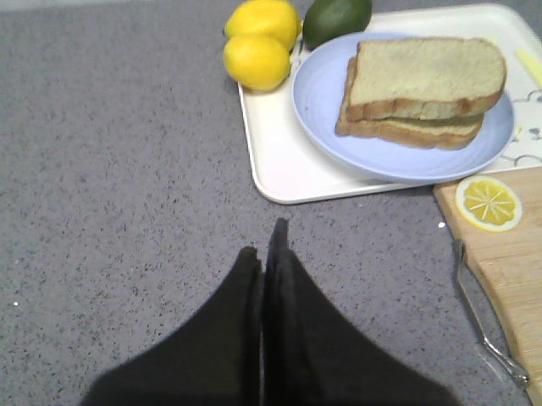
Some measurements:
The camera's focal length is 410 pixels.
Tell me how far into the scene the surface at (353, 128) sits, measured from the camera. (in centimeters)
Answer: around 41.2 cm
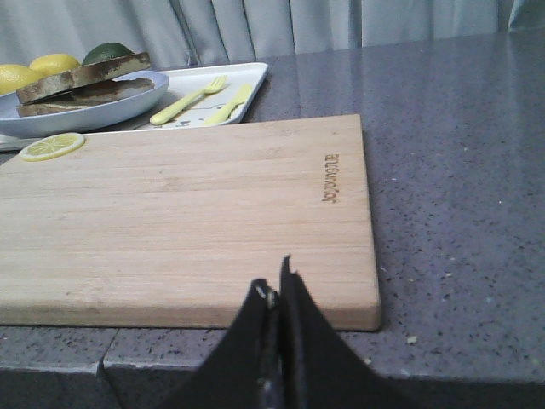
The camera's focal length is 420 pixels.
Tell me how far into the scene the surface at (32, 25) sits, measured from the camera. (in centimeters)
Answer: around 77.3 cm
